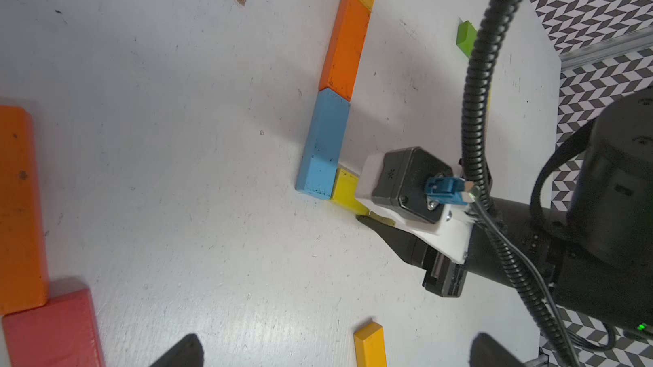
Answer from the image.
Operator: what is distance of the orange block at column 348, row 36 to the camera
Robot: ~25.1 cm.
Operator: what is distance of the blue block at column 332, row 107 to the camera
Robot: ~24.0 cm.
Operator: what is distance of the red block at column 51, row 336 to the camera
Robot: ~13.7 cm.
Operator: What is the real-world size of the blue block at column 332, row 107 at its longest?
Robot: ~8.8 cm.
Operator: How much is the width of the blue block at column 332, row 107?
Robot: ~3.3 cm.
